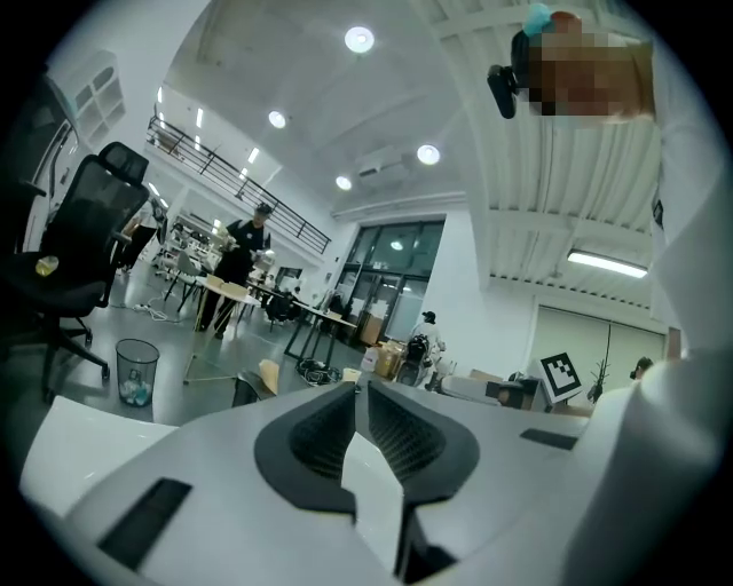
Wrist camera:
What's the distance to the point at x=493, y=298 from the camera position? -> About 3.129 meters from the camera.
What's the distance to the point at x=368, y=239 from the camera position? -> About 6.460 meters from the camera.
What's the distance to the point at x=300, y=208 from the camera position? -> About 6.128 meters from the camera.
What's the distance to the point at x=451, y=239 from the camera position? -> About 4.090 meters from the camera.
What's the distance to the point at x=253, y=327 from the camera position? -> About 2.826 meters from the camera.
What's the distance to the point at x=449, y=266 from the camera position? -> About 3.919 meters from the camera.
